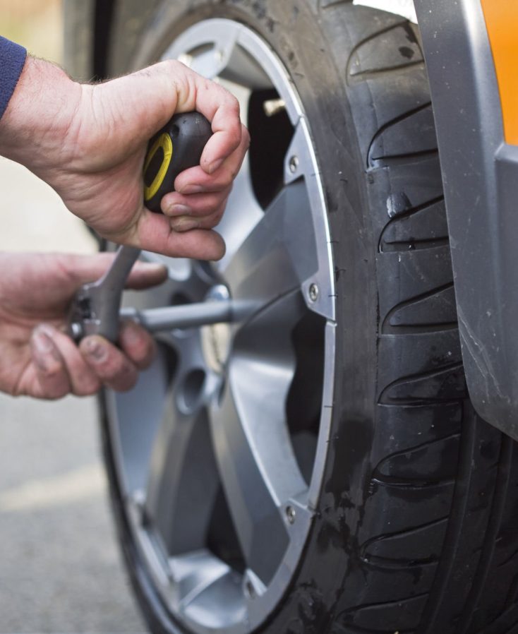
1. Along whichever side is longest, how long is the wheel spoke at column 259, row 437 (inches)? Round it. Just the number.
8
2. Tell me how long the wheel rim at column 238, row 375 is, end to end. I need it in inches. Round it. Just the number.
18
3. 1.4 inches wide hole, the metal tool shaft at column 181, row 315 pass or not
yes
